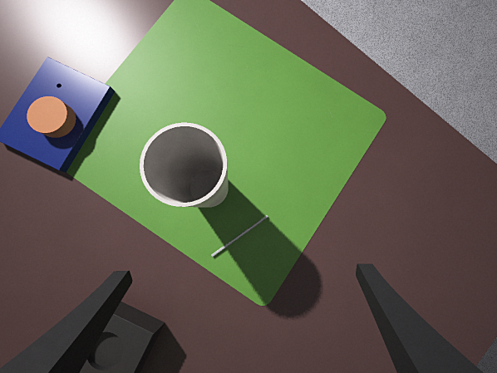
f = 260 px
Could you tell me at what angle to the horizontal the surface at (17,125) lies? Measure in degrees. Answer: 0 degrees
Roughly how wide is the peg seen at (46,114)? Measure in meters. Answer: 0.044 meters
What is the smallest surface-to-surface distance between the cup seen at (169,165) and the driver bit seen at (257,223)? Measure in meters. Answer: 0.044 meters
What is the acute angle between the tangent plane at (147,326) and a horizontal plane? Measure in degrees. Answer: 89 degrees
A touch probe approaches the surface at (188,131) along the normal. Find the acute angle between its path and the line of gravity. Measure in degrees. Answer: 85 degrees
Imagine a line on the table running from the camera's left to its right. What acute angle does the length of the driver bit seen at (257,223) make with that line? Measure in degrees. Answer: 35 degrees
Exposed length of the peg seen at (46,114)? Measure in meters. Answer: 0.015 meters
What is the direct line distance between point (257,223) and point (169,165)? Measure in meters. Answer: 0.119 meters
